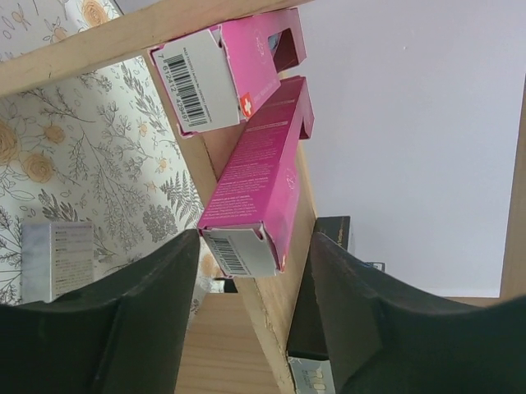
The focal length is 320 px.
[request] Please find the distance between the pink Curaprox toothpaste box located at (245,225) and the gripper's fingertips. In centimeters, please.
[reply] 2
